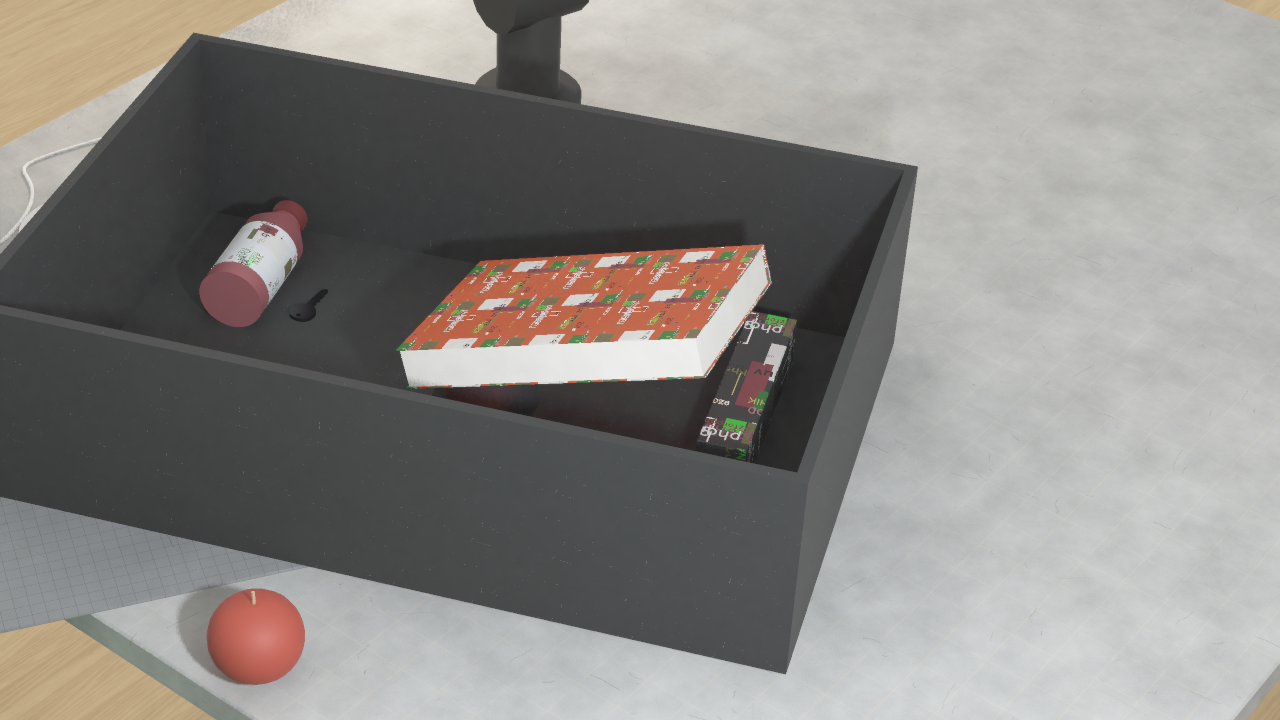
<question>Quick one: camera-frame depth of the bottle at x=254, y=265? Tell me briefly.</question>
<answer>About 1.94 m.</answer>
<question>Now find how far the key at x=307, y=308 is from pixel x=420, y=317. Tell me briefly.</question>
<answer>Around 0.09 m.</answer>
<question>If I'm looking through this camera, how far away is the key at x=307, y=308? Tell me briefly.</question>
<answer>Roughly 1.97 m.</answer>
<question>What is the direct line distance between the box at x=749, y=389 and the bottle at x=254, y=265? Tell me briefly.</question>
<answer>Roughly 0.41 m.</answer>
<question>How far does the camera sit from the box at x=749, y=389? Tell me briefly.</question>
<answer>Around 1.85 m.</answer>
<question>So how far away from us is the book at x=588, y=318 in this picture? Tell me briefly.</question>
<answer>Somewhere near 1.74 m.</answer>
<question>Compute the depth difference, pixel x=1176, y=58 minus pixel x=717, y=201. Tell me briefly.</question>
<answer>Depth difference is 0.45 m.</answer>
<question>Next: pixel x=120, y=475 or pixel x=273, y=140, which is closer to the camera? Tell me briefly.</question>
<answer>The nearer one is pixel x=120, y=475.</answer>
